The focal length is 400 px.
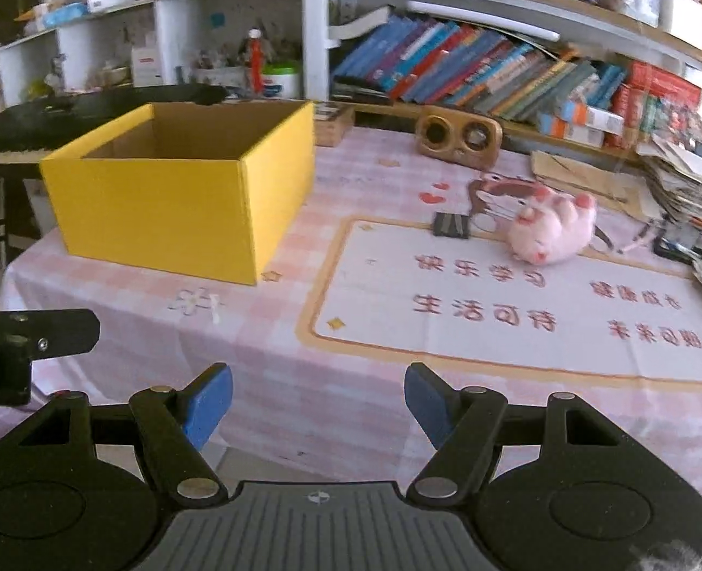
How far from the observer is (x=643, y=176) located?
0.653 meters

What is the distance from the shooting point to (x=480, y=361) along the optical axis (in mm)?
303

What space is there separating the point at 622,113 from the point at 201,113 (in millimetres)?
826

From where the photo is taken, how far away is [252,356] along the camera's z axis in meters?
0.308

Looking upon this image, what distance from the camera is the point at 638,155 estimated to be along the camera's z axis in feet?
2.155

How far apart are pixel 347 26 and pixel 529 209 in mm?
558

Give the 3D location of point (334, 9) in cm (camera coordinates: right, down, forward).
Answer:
(-2.5, -66.2, 81.3)

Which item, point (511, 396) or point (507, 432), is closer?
point (507, 432)

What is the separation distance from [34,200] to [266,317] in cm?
149.0

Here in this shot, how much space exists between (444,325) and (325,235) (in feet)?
0.557

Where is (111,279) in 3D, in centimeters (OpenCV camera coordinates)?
(-23.6, -0.5, 35.2)

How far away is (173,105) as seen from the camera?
471mm

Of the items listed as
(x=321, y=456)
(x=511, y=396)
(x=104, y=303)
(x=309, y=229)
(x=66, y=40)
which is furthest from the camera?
(x=66, y=40)

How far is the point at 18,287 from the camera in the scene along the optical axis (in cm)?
36.2

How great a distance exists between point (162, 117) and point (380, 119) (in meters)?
0.465

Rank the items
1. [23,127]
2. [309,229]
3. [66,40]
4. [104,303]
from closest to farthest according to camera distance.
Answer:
1. [104,303]
2. [309,229]
3. [23,127]
4. [66,40]

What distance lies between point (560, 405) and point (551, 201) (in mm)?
367

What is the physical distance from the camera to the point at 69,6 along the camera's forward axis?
0.756 meters

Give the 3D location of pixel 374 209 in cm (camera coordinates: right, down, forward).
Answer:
(2.9, -9.1, 48.4)

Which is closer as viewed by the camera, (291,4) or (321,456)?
(321,456)

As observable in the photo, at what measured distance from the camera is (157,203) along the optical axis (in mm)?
316

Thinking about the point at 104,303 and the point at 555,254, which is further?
the point at 555,254

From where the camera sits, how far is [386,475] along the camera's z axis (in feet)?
1.210
